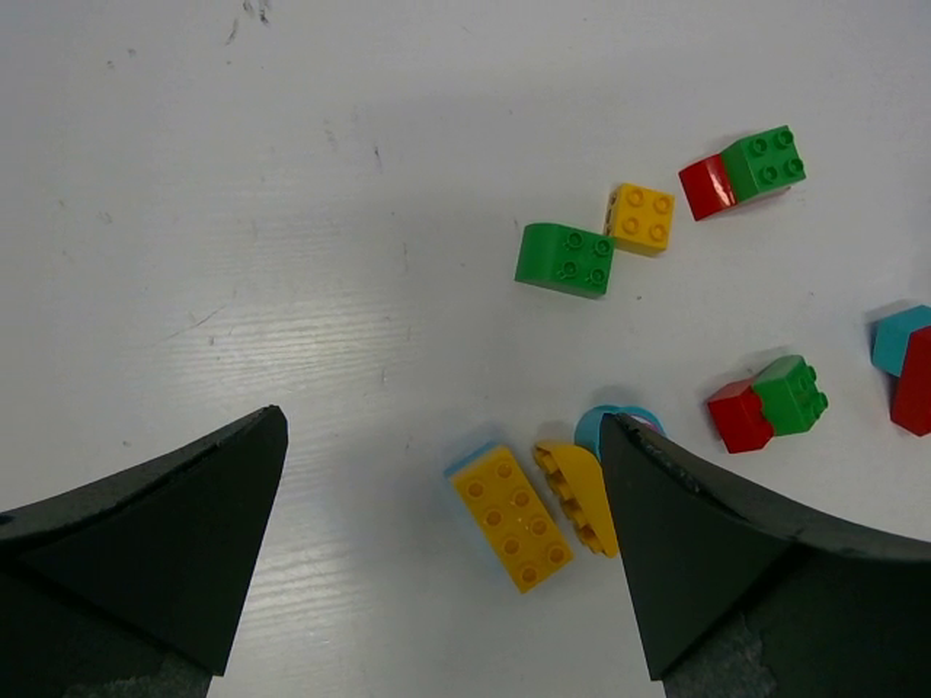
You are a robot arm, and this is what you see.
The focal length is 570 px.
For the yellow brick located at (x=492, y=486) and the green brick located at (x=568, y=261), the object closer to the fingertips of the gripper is the yellow brick.
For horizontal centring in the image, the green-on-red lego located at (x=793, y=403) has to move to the left.
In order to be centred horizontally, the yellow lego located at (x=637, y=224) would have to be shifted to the left.
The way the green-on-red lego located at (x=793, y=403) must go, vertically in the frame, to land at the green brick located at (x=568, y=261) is up.
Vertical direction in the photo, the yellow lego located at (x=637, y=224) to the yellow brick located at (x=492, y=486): down.
